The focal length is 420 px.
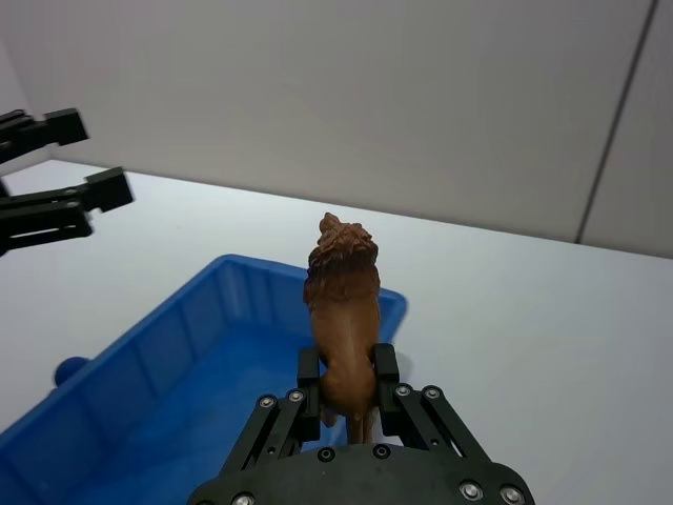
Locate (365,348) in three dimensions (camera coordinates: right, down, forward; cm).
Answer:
(1.2, 3.8, 16.5)

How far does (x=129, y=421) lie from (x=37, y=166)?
708 mm

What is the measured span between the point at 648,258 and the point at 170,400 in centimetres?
52.3

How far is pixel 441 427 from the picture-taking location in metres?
0.136

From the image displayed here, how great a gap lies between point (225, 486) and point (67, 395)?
212 millimetres

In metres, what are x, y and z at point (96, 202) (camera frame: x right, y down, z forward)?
(-0.121, -0.026, 0.208)

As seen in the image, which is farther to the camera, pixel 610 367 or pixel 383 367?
pixel 610 367

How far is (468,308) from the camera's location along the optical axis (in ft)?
1.367

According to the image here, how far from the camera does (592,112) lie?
43.7 centimetres

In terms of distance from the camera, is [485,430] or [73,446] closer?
[73,446]

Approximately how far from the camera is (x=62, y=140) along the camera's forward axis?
253 mm

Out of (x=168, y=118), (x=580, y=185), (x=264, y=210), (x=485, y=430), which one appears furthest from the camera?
(x=168, y=118)

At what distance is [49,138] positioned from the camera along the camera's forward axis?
0.810ft

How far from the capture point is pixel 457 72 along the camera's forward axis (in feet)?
1.544

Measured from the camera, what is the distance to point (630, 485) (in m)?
0.265

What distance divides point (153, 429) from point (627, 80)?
0.538 m

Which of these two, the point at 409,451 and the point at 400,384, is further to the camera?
the point at 400,384

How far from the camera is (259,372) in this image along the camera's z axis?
351mm

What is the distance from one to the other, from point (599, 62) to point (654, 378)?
0.305 metres

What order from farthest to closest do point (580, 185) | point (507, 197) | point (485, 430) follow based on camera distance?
point (507, 197)
point (580, 185)
point (485, 430)

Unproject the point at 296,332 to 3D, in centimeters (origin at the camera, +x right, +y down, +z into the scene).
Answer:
(-3.6, 7.5, 38.7)

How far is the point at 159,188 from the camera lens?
0.682m

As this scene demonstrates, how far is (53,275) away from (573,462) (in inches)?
21.74
